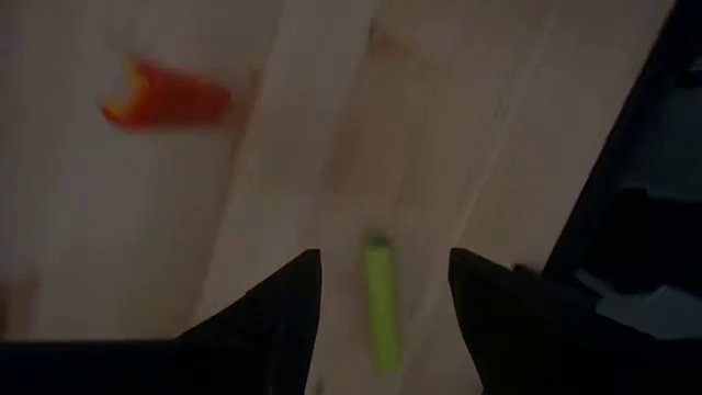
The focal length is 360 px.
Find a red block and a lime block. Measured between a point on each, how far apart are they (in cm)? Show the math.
Red block: pixel (166, 100), depth ≈ 13.6 cm
Lime block: pixel (383, 305), depth ≈ 22.0 cm
Offset in the image plane ≈ 13.8 cm
Depth offset = 22.0 − 13.6 = 8.4 cm
Total distance = √(offset in the image plane² + depth offset²) = √(13.8² + 8.4²) = 16.2 cm
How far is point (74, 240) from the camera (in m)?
0.208
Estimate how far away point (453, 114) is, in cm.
20.1
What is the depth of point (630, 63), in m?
0.199
